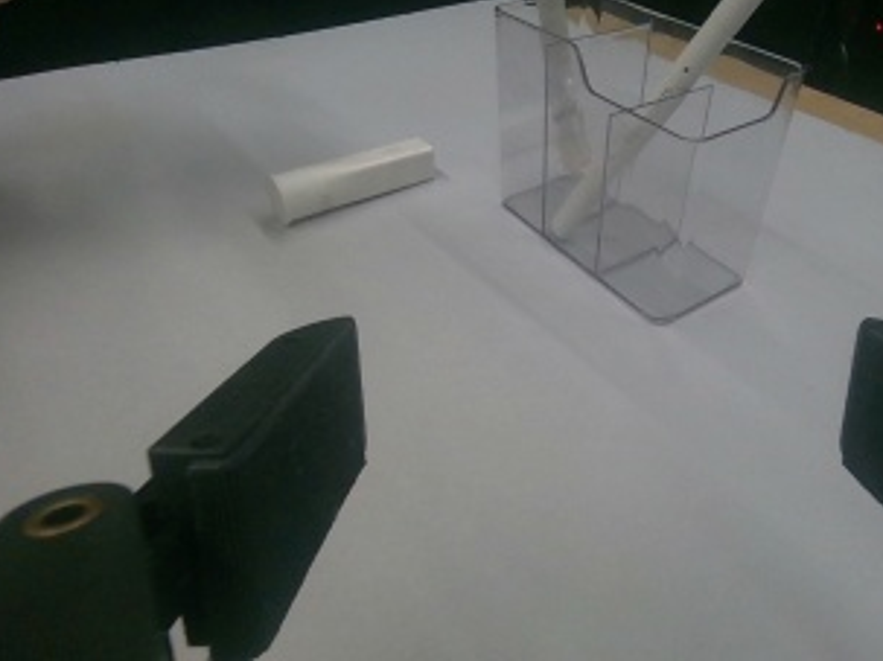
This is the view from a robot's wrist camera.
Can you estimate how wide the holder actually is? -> 126 millimetres
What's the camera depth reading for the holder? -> 246 millimetres
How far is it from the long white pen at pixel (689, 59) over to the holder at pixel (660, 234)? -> 76 millimetres
